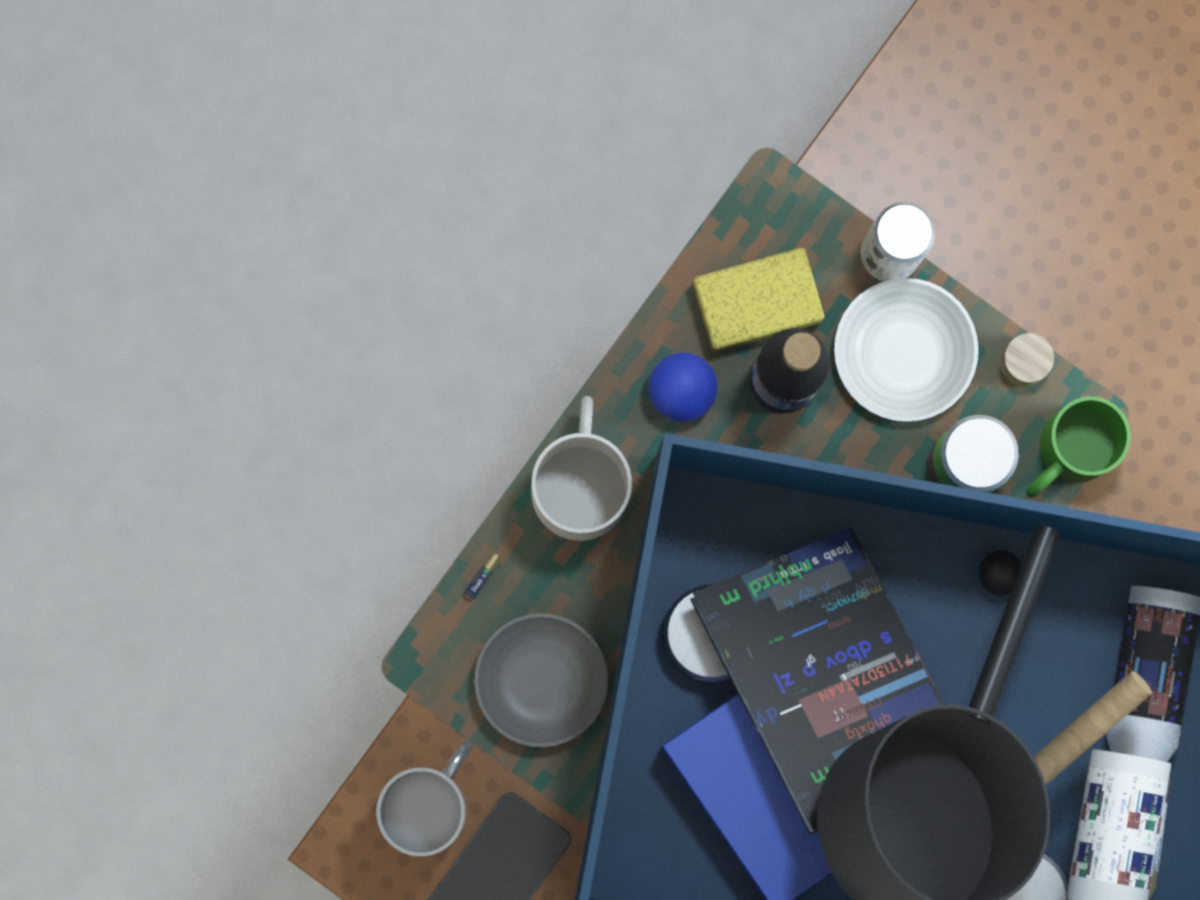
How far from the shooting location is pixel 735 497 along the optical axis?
3444mm

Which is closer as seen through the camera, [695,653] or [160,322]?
[695,653]

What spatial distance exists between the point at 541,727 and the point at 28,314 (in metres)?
1.162

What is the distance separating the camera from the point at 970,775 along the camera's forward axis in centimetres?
330.3

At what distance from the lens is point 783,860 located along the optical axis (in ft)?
11.033

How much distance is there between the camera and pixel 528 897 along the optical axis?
3.405 meters

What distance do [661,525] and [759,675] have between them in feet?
0.605

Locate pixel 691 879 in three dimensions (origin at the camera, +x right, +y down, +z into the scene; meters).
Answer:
(0.080, 0.376, 3.414)

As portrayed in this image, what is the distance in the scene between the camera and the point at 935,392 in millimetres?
3449

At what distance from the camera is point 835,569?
3.381 m

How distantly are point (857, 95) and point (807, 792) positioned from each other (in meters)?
0.634

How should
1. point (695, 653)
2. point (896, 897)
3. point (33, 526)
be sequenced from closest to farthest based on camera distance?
point (896, 897) < point (695, 653) < point (33, 526)

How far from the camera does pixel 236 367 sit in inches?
170.91

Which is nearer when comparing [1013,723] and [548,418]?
[1013,723]

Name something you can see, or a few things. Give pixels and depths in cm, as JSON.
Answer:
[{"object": "can", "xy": [974, 454], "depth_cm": 333.2}]

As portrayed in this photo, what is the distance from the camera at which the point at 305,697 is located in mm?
4311

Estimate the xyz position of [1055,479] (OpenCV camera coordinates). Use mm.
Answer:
(403, 26, 3454)

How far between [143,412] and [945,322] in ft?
3.935
